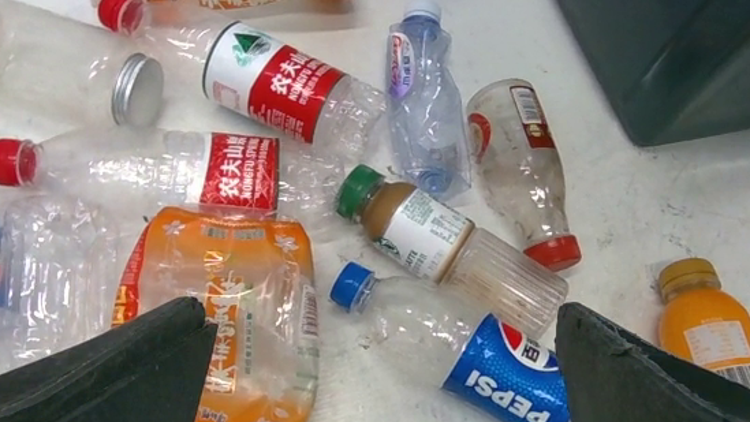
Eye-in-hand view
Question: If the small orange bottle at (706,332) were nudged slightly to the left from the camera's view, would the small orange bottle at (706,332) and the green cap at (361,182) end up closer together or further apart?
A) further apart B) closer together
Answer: B) closer together

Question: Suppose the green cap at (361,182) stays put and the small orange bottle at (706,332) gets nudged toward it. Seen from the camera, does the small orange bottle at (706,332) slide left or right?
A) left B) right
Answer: A) left

